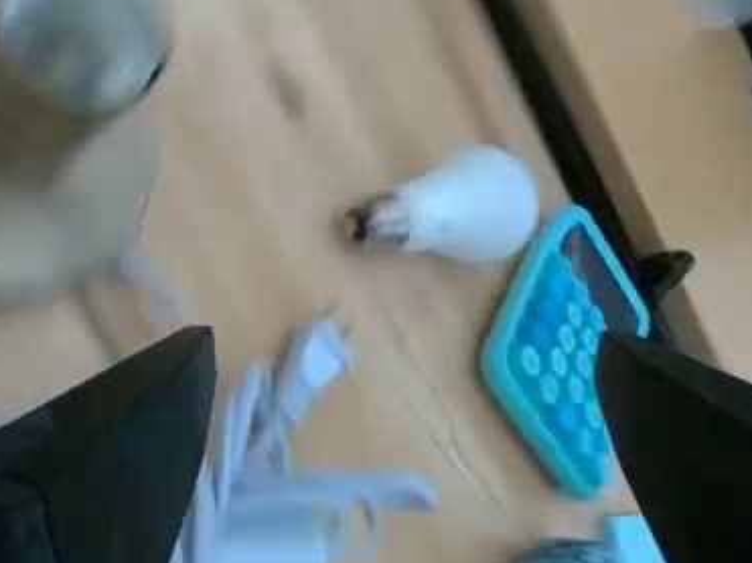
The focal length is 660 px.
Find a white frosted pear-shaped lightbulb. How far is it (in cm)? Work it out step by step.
Location: (459, 213)
Endpoints: (423, 175), (470, 262)
Apparent span = sqrt((470 - 423)^2 + (262 - 175)^2) = 99 px
Real span ≈ 5.4 cm
Depth = focal length * real span / apparent span = 660 * 5.4 / 99 = 36.0 cm
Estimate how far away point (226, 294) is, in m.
0.250
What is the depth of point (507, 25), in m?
0.506
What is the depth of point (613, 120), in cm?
55.0
